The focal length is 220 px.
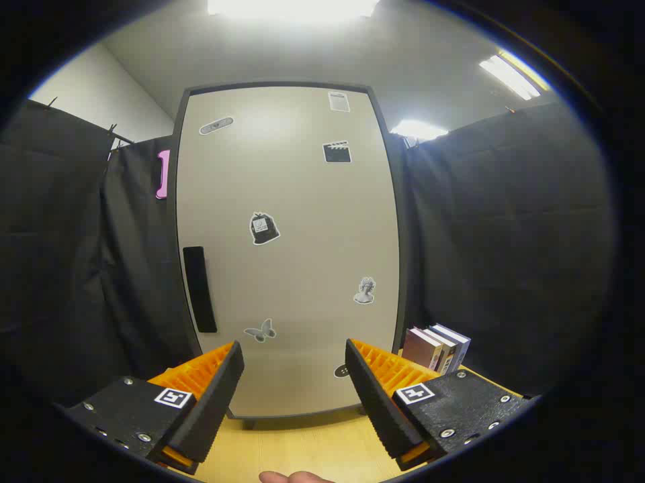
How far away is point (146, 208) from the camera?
30.44 inches

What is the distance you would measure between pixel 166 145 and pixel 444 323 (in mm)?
1767

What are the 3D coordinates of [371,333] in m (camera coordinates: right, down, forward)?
(0.075, 0.150, 0.289)

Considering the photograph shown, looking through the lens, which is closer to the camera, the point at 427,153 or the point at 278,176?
the point at 278,176

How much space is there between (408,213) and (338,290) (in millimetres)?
975

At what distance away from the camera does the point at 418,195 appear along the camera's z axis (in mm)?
1072

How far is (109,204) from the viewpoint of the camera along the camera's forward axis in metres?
0.669

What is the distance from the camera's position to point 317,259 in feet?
0.878

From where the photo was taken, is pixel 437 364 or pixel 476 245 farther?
pixel 476 245

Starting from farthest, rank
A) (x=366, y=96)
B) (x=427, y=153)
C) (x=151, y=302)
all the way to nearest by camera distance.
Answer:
(x=427, y=153), (x=151, y=302), (x=366, y=96)

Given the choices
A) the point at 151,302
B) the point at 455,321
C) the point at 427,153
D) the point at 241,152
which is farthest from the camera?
the point at 427,153

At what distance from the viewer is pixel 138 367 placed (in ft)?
1.846

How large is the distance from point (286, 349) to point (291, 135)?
0.328 m

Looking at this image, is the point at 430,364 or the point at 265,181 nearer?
the point at 265,181

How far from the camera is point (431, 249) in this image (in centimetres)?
99.6

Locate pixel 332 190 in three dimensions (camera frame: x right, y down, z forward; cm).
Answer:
(1.3, -7.5, 27.3)

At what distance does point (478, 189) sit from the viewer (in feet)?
2.577

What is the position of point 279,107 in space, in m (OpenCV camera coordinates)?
(-0.053, -0.219, 0.253)

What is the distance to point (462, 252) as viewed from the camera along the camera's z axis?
862mm

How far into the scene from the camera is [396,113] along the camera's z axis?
2.295 metres

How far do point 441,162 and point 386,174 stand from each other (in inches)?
35.97

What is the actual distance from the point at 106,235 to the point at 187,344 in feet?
2.273

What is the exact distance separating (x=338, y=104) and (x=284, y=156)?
0.146 metres
